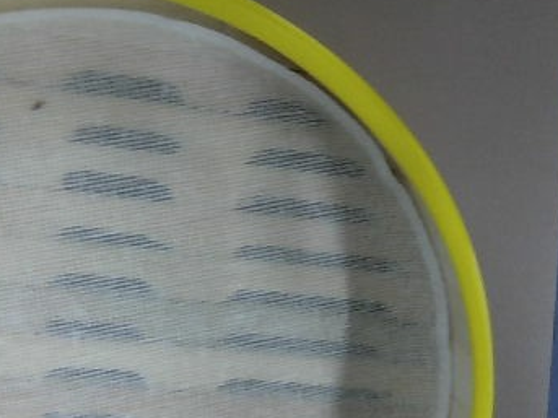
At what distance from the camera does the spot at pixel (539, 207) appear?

9.9 inches

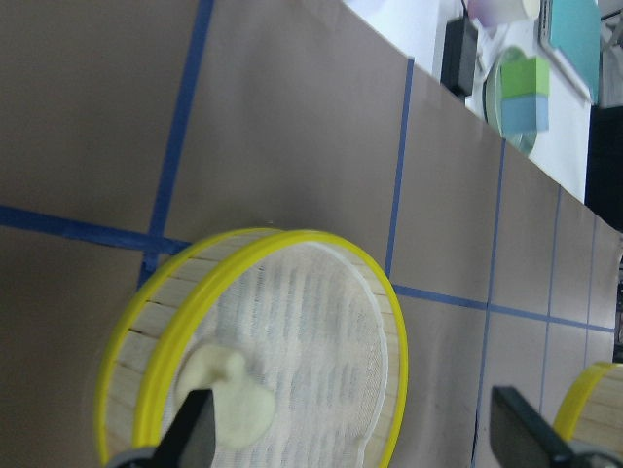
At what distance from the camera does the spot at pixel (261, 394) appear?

12.2 inches

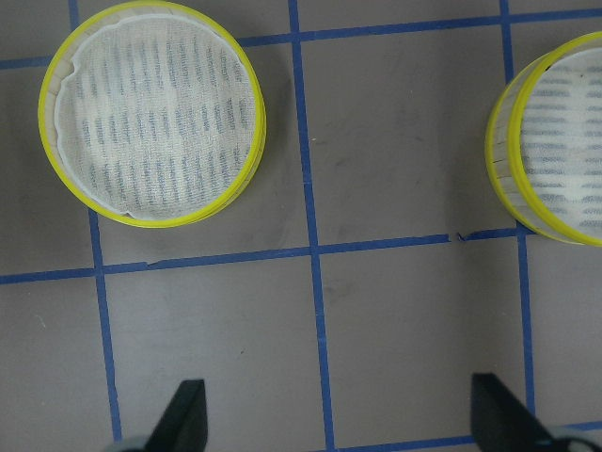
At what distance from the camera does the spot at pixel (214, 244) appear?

19.3 inches

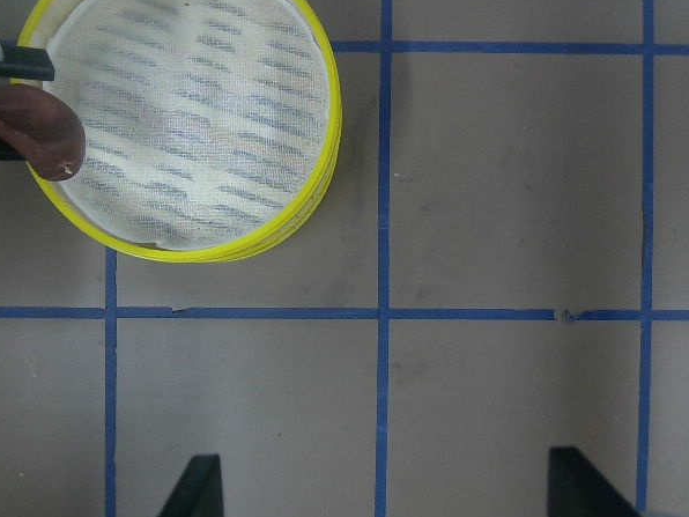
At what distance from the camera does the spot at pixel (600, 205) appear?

18.8 inches

